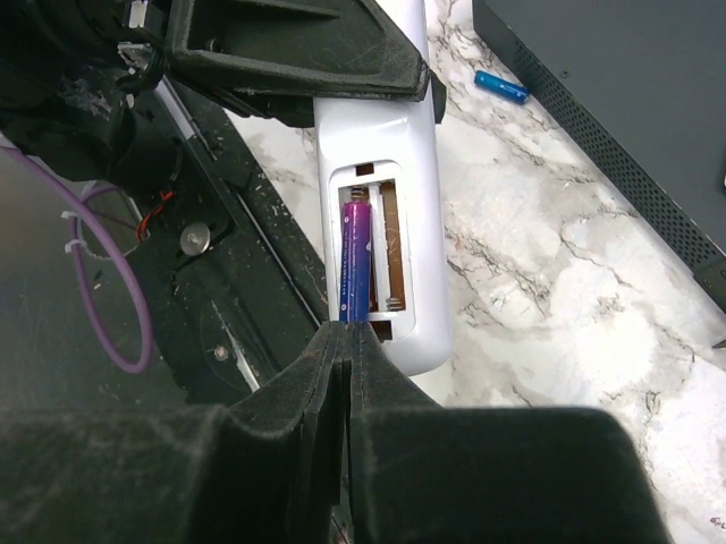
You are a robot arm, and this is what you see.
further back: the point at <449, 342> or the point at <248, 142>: The point at <248, 142>.
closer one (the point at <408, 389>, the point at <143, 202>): The point at <408, 389>.
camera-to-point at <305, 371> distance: 9.8 cm.
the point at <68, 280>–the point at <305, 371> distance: 41.9 cm.
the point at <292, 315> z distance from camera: 34.9 cm.
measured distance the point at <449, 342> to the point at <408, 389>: 7.0 cm.
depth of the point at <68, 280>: 41.8 cm.
